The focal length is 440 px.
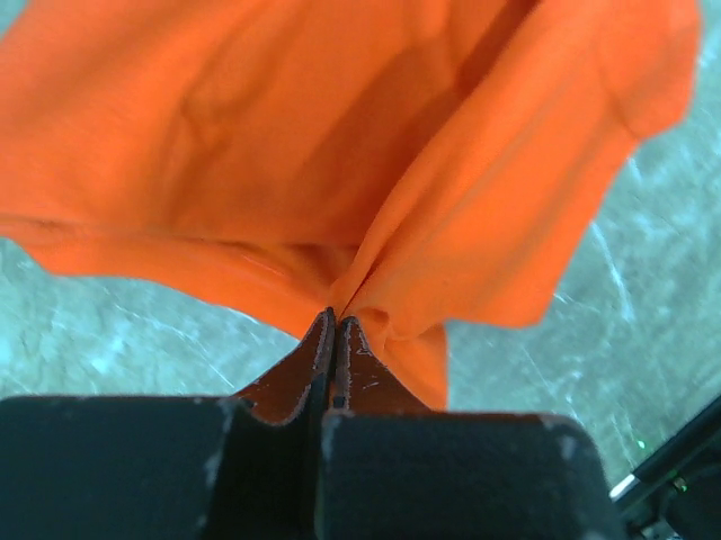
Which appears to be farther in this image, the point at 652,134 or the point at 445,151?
the point at 652,134

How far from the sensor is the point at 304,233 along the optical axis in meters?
0.195

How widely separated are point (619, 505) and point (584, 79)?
1.063ft

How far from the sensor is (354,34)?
16.9 cm

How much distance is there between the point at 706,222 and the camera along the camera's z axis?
0.244m

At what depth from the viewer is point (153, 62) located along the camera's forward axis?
14.9 cm

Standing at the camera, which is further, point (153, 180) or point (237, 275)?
point (237, 275)

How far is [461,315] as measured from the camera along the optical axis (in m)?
0.221

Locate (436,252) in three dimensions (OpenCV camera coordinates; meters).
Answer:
(0.033, -0.009, 0.190)

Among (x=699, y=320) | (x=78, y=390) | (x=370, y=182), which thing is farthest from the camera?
(x=699, y=320)

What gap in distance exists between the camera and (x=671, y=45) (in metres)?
0.188

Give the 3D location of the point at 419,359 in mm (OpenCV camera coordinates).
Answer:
(31, 44, 225)

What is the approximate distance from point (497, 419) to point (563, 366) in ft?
0.881

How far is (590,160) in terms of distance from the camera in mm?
206

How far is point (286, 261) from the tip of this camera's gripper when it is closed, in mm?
59

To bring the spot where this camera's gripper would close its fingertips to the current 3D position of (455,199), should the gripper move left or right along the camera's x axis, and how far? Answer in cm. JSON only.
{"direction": "right", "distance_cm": 4.5}

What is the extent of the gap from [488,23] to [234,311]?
6.61 inches

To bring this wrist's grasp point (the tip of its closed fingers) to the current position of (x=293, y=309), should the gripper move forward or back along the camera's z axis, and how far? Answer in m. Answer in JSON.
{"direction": "forward", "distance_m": 0.051}

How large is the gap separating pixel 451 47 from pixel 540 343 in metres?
0.171

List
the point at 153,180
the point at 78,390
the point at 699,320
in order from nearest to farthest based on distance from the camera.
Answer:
1. the point at 153,180
2. the point at 78,390
3. the point at 699,320

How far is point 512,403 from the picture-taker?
0.276 metres

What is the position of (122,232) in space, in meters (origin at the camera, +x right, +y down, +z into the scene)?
(-0.093, -0.016, 0.173)

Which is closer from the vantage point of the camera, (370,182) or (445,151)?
(445,151)

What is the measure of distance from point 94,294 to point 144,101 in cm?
9.5

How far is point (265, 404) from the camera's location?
7.4 centimetres

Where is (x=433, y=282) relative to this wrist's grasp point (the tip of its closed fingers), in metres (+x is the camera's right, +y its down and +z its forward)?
(0.039, -0.013, 0.050)

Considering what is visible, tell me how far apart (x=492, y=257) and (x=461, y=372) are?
0.274 ft
